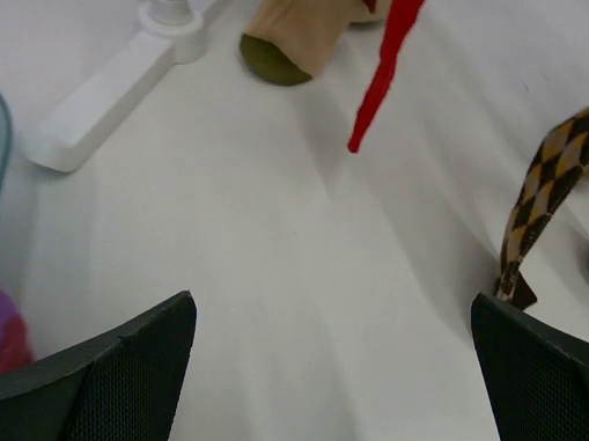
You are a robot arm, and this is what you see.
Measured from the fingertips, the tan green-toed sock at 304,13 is 13.4in away.
